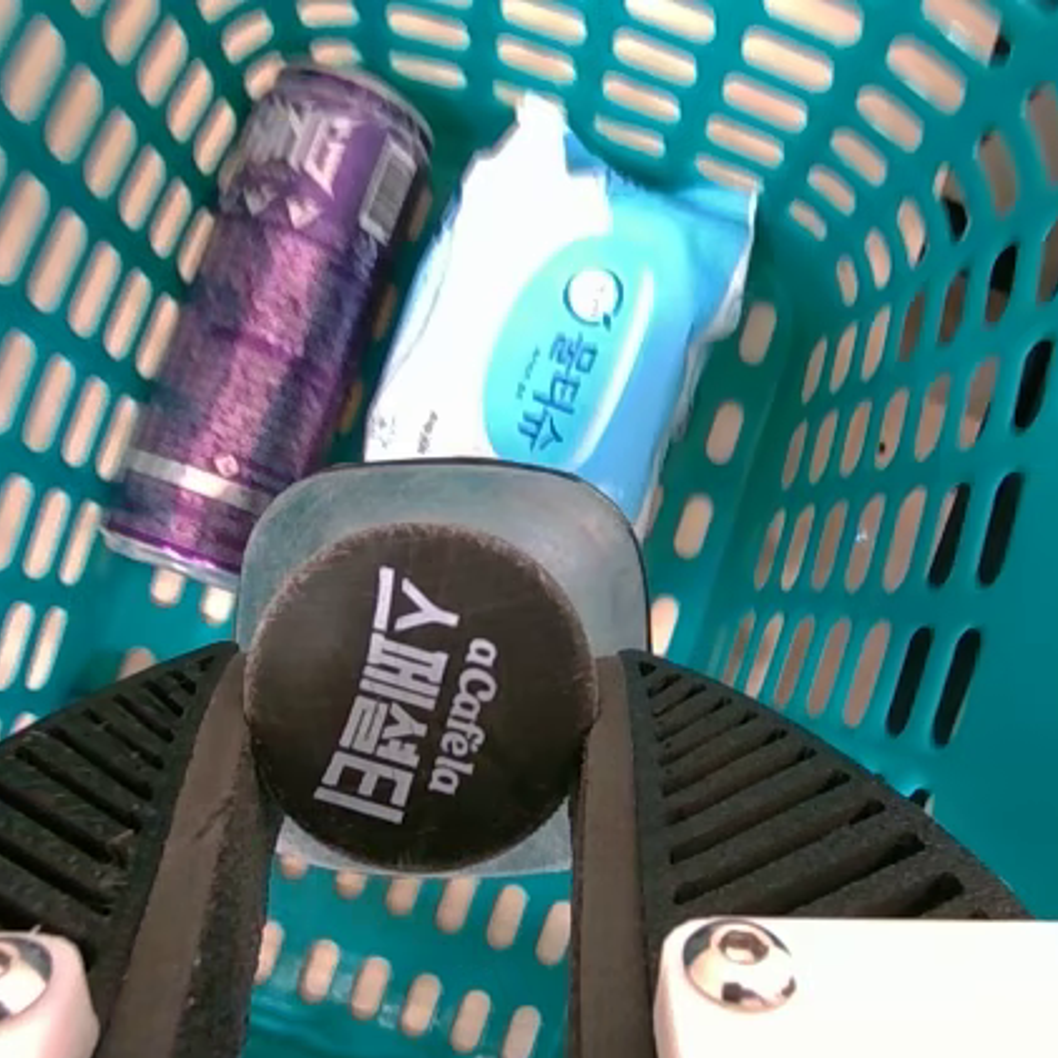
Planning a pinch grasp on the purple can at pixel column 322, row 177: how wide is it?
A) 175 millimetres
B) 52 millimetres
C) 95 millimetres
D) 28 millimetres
B
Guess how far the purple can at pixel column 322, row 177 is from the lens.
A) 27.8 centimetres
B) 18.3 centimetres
A
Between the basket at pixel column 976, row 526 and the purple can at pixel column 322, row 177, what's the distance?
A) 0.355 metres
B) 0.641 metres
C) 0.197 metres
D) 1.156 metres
C
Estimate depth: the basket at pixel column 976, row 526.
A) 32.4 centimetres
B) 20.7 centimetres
B
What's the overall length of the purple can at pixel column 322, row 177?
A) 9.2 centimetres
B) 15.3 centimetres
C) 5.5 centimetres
B
